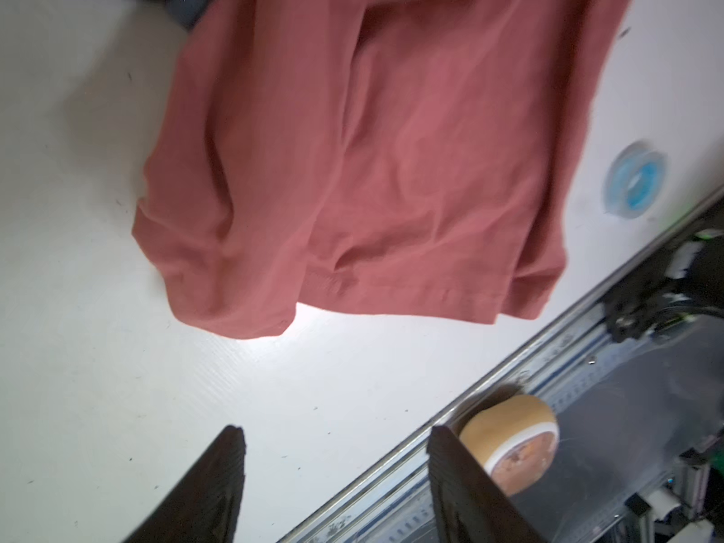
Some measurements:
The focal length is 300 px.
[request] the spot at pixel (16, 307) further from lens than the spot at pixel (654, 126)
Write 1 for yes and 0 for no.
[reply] 0
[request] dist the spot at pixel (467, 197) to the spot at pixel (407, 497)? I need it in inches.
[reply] about 11.7 inches
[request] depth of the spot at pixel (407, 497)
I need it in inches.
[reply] about 12.9 inches
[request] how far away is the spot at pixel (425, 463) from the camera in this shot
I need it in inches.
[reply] about 12.5 inches
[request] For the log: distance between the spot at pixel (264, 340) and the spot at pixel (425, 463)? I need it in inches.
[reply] about 8.8 inches
